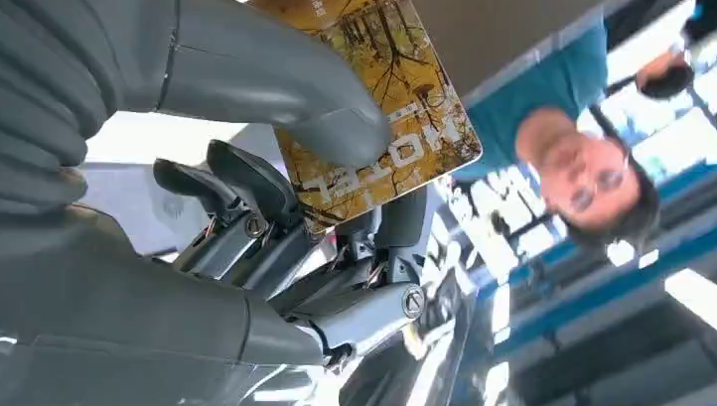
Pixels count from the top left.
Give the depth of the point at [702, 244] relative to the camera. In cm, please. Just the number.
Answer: 364
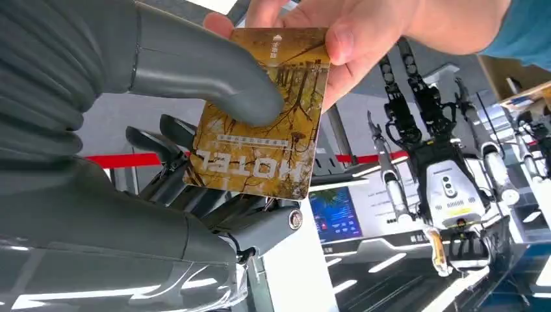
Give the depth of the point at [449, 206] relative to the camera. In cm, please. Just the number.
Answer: 162
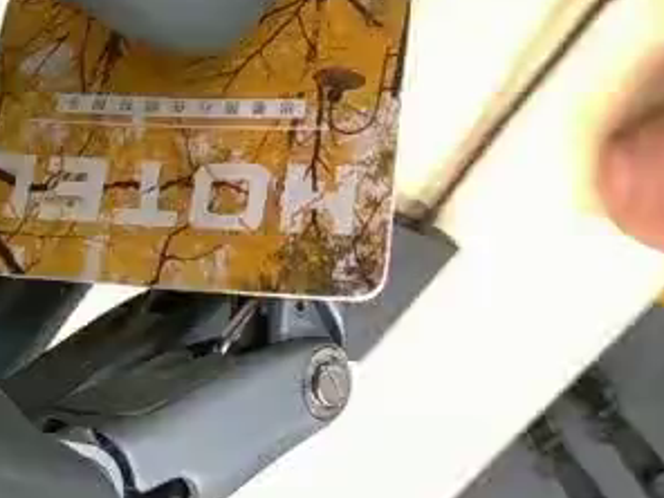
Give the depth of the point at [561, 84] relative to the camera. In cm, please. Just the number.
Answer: 40
